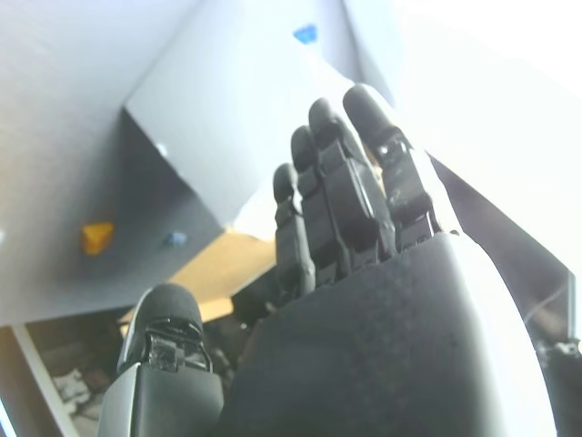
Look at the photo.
<question>How do the surface at 567,349 and the surface at 57,35 compare, which is closer to the camera?</question>
<answer>the surface at 57,35</answer>
<question>How do the surface at 195,150 and the surface at 135,289 compare, which is closer to the camera?</question>
<answer>the surface at 195,150</answer>
<question>How do the surface at 369,19 and the surface at 180,66 compare, which is closer to the camera?</question>
<answer>the surface at 180,66</answer>
<question>Taking 20 centimeters as the threshold, is the surface at 120,210 beyond it from the camera? True or false?</question>
<answer>true</answer>
<question>What's the 3D distance the surface at 57,35 to the surface at 195,150?</question>
<answer>~12.0 centimeters</answer>
<question>I want to know how far the surface at 120,210 is from the surface at 369,19.</question>
<answer>~37.8 centimeters</answer>
